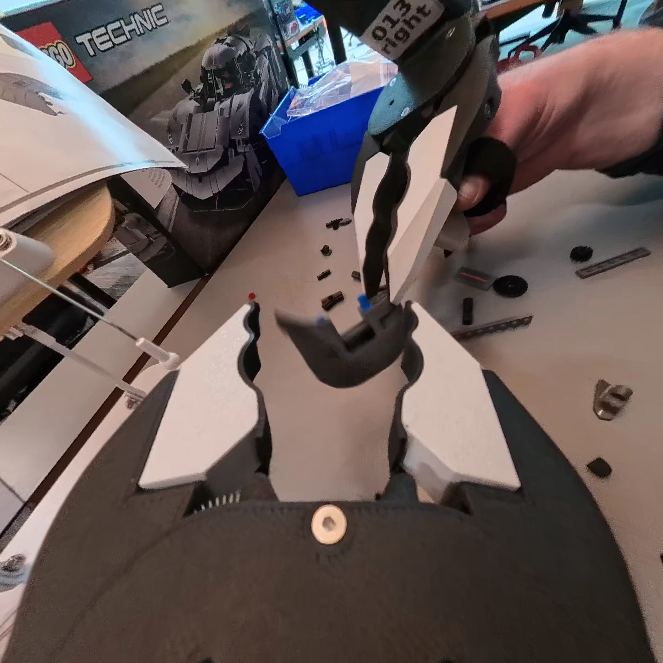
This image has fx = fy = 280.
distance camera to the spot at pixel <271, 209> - 47.1 centimetres
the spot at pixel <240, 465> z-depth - 6.8 centimetres
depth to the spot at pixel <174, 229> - 35.6 centimetres
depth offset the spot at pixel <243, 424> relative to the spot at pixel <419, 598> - 3.0 centimetres
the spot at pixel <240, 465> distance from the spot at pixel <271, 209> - 47.5 centimetres
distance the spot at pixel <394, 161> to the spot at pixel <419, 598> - 19.3 centimetres
